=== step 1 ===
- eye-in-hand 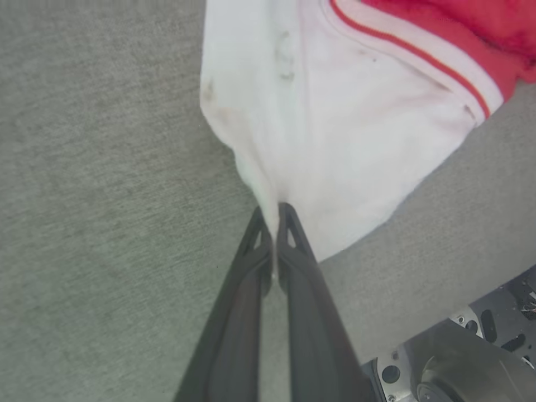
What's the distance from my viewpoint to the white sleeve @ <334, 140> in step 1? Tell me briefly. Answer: Its depth is about 4.4 inches.
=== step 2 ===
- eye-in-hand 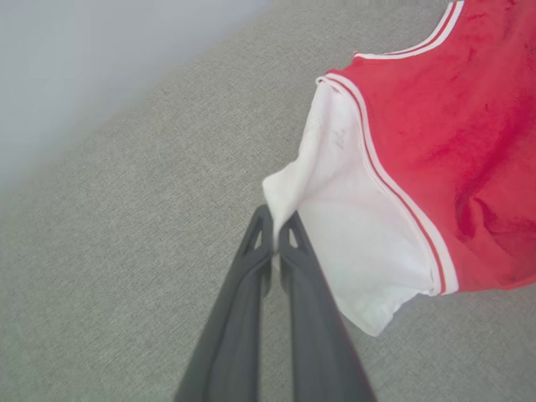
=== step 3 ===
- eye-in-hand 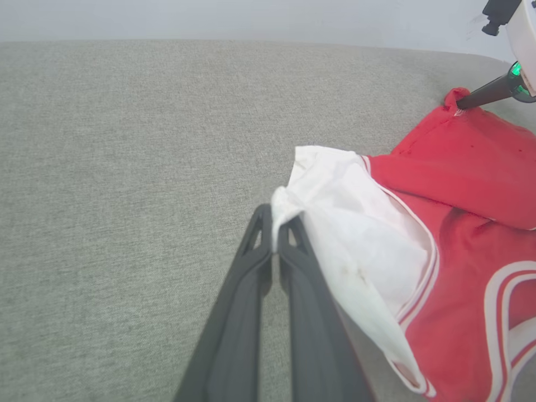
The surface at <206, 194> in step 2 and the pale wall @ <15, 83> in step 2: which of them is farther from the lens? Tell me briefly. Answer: The more distant is the pale wall @ <15, 83> in step 2.
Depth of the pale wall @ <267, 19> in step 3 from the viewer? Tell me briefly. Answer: Estimated at 20.7 inches.
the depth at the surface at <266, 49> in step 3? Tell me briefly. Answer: Around 14.5 inches.
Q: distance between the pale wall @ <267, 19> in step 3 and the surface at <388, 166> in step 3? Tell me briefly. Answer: Straight line: 18.4 inches.
